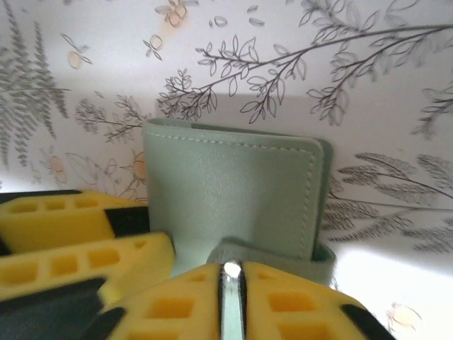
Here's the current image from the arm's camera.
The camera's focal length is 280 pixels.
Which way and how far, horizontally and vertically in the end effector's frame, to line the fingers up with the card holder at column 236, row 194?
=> 2 mm to the right / 22 mm up
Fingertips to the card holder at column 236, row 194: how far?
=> 27 mm
